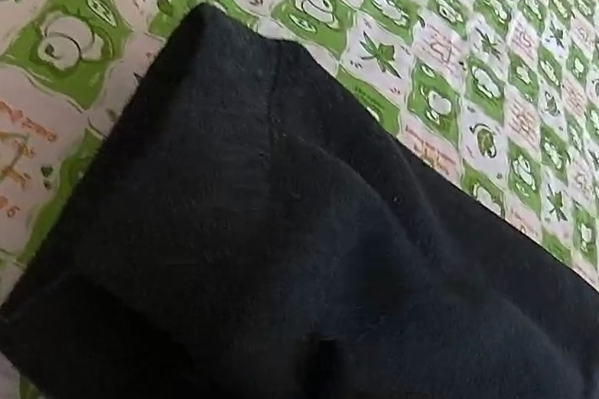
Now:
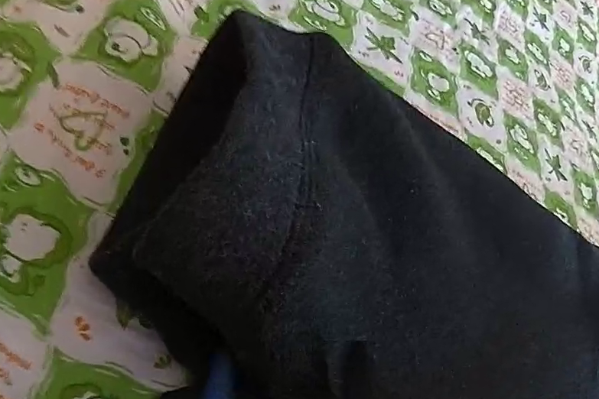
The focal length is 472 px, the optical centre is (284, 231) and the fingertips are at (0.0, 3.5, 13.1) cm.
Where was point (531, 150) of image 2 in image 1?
[533, 185]
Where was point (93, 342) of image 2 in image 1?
out of view
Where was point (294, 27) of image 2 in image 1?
[274, 28]
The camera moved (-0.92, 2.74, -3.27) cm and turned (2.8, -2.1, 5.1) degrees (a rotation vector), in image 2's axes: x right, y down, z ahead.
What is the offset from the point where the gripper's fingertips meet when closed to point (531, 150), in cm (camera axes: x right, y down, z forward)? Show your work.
In image 1: (533, 185)
Lens distortion: too large to triangulate
Estimated depth ~ 29.8 cm
Right of the camera ~ 17.4 cm
Down from the camera ~ -5.7 cm
From the fingertips = (right, down, depth) - fingertips = (17.4, -5.7, 29.8) - (0.0, 3.5, 13.1) = (17.4, -9.2, 16.7) cm
Between the fingers? no
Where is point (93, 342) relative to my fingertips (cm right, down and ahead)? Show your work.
In image 1: out of view, so can't triangulate
Estimated depth ~ 12.7 cm
Right of the camera ~ -5.6 cm
Down from the camera ~ 3.2 cm
From the fingertips = (right, down, depth) - fingertips = (-5.6, 3.2, 12.7) - (0.0, 3.5, 13.1) = (-5.6, -0.3, -0.4) cm
Between the fingers? no
